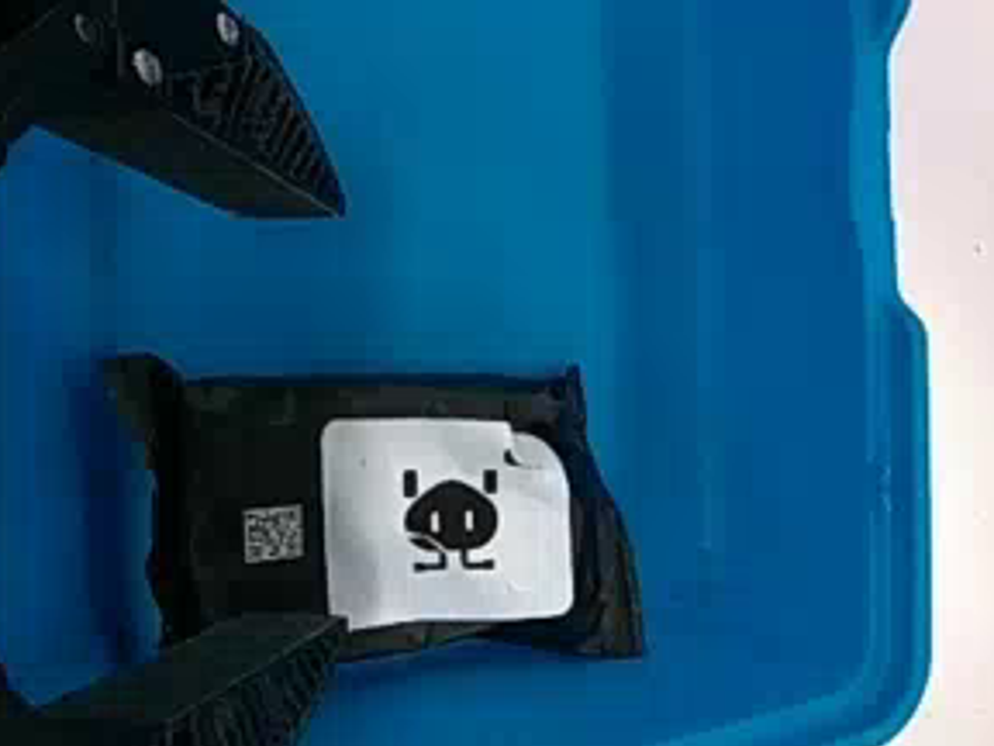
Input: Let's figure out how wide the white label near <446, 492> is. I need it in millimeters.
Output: about 64 millimeters
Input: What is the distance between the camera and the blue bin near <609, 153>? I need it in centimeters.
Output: about 26 centimeters
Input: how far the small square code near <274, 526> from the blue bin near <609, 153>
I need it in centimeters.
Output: about 16 centimeters
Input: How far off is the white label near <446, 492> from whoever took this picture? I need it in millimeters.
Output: about 202 millimeters
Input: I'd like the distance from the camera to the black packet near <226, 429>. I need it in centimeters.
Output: about 18 centimeters
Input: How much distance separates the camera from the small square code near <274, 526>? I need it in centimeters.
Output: about 19 centimeters
